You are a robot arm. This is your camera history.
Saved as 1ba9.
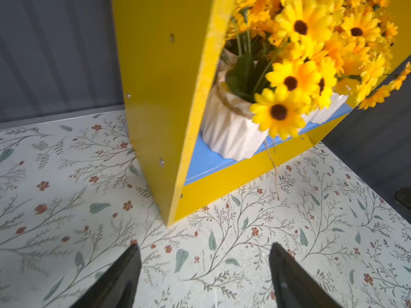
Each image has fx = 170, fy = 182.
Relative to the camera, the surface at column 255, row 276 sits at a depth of 29.0 centimeters.
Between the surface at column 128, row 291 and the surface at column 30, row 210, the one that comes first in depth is the surface at column 128, row 291.
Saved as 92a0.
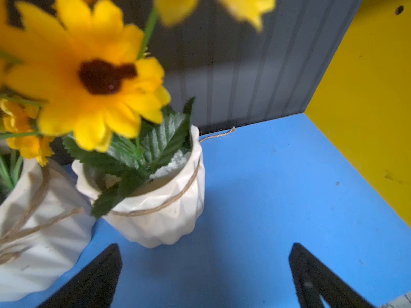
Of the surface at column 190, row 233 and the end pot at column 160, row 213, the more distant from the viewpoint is the surface at column 190, row 233.
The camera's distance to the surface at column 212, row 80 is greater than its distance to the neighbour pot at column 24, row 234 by 11.9 centimeters.
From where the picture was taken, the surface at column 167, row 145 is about 10.5 centimeters away.
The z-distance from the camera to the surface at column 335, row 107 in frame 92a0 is 22.2 centimeters.
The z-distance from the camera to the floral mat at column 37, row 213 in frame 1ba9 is 26.2 centimeters.
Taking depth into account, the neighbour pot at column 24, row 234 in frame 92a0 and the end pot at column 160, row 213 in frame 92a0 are 7.5 centimeters apart.
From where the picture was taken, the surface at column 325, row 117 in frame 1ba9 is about 32.9 centimeters away.
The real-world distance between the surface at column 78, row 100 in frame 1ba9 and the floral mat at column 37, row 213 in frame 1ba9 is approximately 25.0 centimeters.
